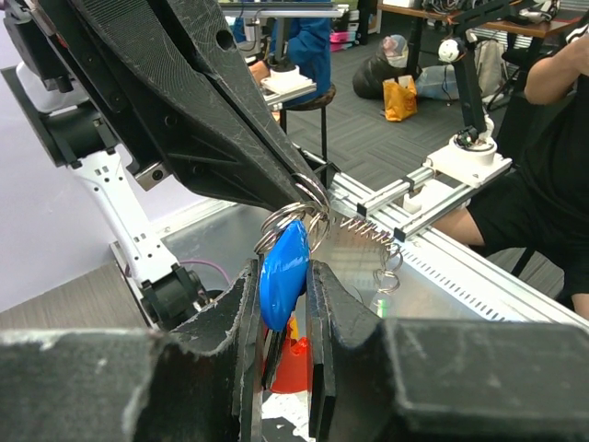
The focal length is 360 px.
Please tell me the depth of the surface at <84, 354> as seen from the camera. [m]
0.032 metres

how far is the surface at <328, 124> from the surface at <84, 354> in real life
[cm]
318.5 centimetres

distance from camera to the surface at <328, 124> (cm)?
308.7 centimetres

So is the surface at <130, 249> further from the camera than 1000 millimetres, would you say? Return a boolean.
False

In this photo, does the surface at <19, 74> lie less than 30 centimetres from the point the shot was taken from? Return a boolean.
False

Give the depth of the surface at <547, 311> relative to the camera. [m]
0.623 metres

